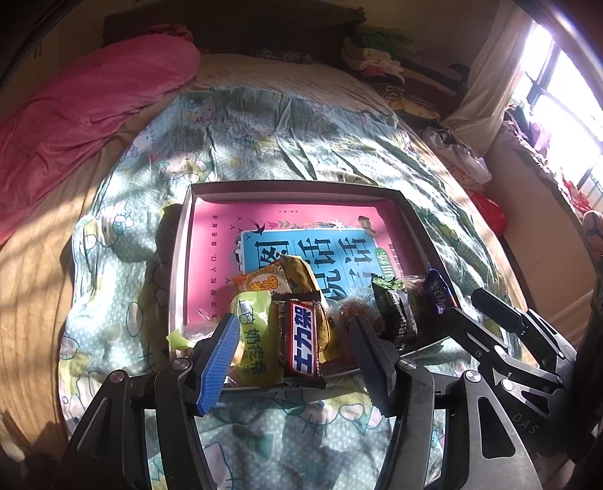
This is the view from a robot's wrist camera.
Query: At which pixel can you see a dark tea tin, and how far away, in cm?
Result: not visible
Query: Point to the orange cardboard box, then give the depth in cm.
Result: not in view
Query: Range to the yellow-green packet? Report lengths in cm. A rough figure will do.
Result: around 17cm
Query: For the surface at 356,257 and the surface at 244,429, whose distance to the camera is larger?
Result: the surface at 356,257
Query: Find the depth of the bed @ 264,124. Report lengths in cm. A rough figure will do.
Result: around 43cm
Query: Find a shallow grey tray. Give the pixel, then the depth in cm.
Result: 179,264, 21cm
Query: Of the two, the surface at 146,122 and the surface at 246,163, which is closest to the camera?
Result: the surface at 246,163
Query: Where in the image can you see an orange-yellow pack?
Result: 279,279
